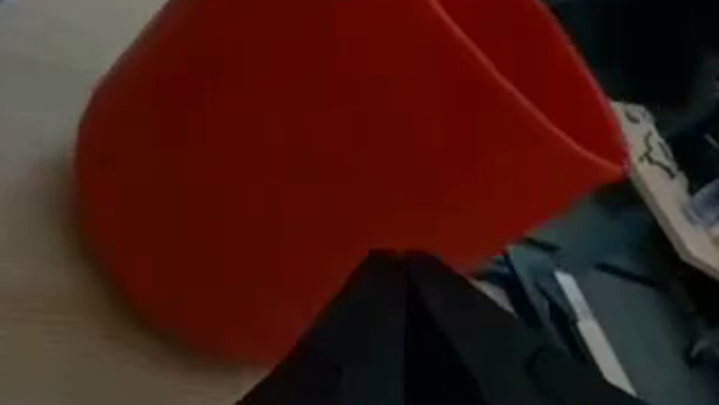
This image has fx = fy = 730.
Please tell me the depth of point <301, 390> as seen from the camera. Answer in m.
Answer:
Roughly 0.07 metres from the viewpoint.
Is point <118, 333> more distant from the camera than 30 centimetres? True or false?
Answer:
false
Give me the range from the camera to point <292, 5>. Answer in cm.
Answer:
Its depth is about 12 centimetres.
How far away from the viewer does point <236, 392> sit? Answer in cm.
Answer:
Point <236, 392> sits about 16 centimetres away.
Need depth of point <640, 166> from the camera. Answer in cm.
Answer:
Approximately 187 centimetres.
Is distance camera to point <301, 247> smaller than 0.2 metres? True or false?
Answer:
true
